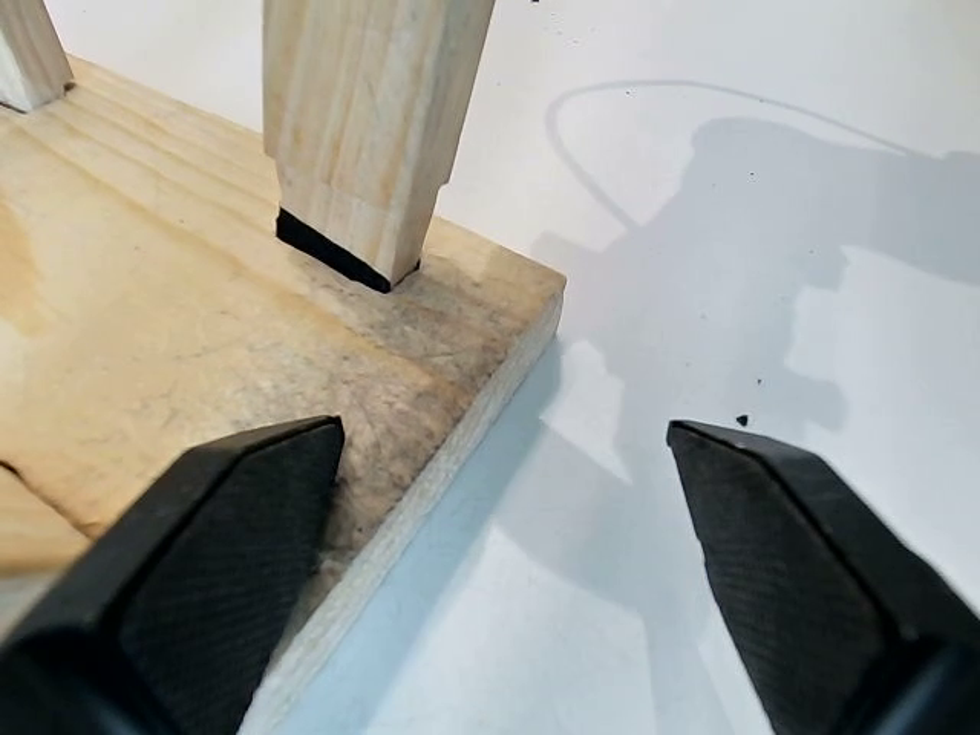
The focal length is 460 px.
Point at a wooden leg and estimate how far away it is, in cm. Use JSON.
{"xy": [369, 77], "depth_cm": 10.3}
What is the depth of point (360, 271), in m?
0.129
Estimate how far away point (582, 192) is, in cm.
19.9
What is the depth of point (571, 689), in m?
0.104
